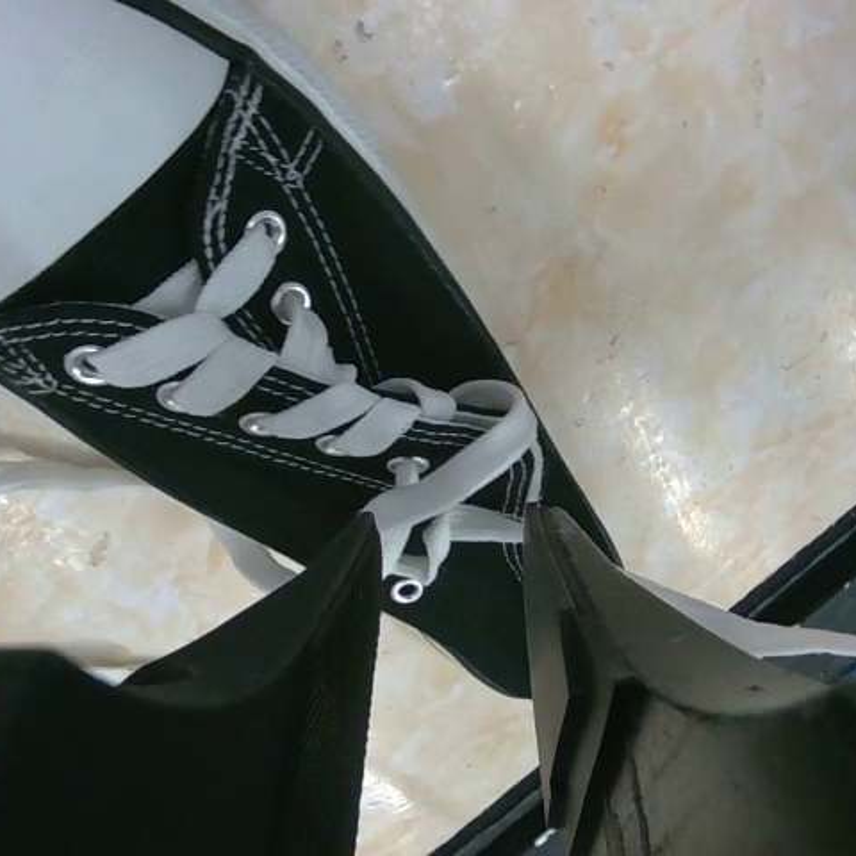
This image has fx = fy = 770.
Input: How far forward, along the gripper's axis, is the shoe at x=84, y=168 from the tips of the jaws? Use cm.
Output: Close to 3 cm.
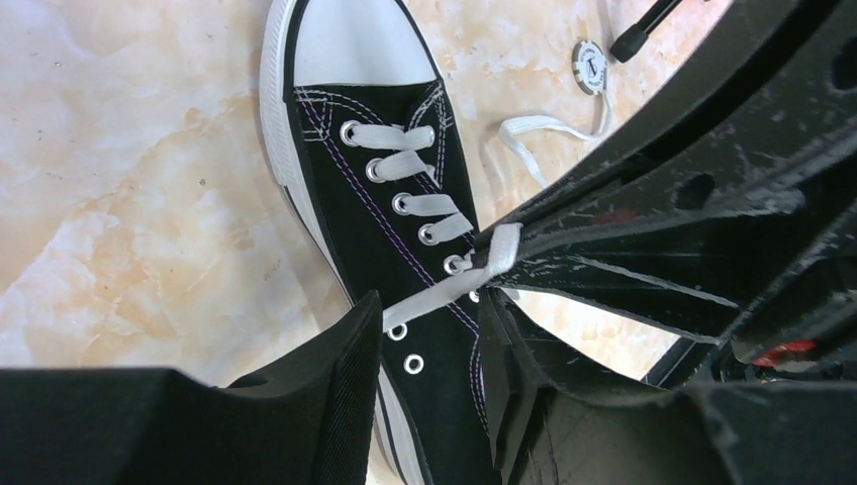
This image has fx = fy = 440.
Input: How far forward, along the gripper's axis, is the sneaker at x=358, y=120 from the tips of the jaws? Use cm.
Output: Close to 6 cm.
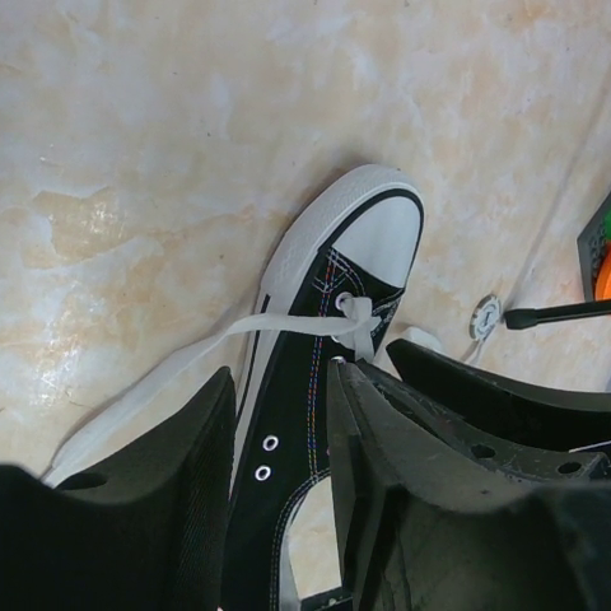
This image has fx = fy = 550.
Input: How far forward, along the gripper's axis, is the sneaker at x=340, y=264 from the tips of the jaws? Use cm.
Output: Close to 11 cm.
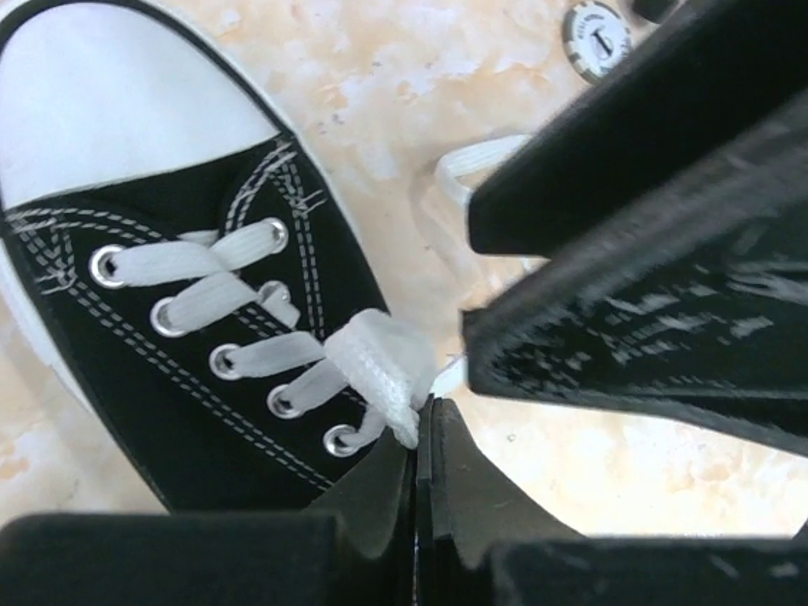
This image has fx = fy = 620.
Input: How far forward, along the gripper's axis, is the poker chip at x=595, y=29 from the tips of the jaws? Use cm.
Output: Close to 20 cm.
